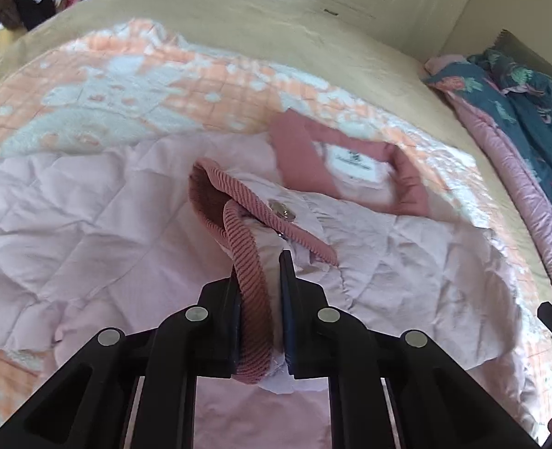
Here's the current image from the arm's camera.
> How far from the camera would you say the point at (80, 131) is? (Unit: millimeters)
262 mm.
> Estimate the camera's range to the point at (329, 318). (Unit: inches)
3.1 in.
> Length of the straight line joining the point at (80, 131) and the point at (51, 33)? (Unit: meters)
0.392 m.
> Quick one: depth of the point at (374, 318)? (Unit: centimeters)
20.5 cm.
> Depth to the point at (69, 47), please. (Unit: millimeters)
331 mm.
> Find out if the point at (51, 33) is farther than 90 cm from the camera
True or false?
False.
